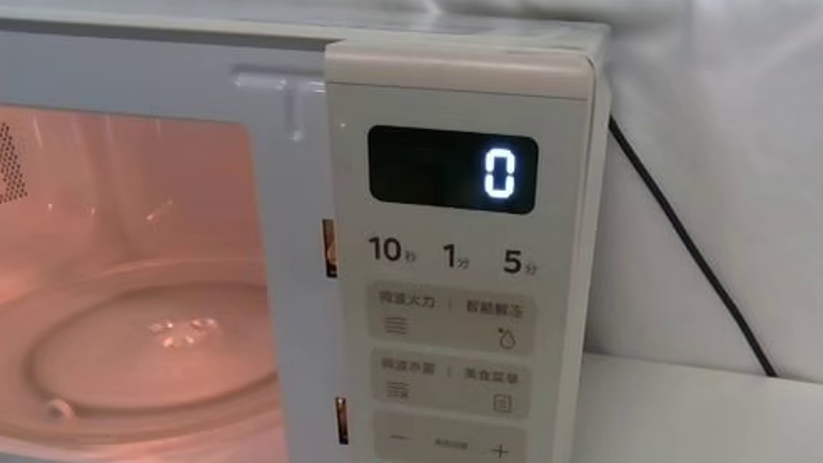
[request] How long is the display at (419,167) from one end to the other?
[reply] about 5.4 centimeters
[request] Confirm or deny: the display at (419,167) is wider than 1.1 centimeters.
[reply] yes
